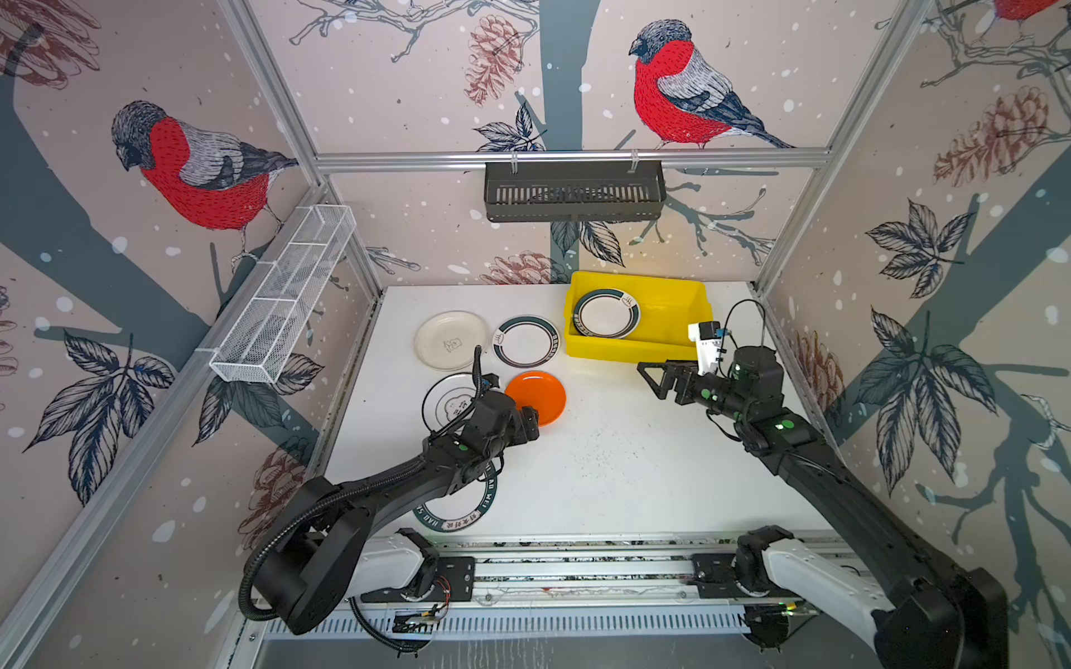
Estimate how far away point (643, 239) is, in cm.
118.4
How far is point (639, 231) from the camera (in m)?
1.167
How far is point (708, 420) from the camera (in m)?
0.699
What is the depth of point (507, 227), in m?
1.154
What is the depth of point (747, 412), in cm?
59.8
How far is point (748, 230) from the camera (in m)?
1.147
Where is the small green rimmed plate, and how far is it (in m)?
(524, 342), 1.110 m
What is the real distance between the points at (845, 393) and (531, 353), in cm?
74.5
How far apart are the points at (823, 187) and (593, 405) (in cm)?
78.7
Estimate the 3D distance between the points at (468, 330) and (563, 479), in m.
0.482
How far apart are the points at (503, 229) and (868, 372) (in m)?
0.931
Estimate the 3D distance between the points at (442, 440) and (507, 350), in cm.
45.7
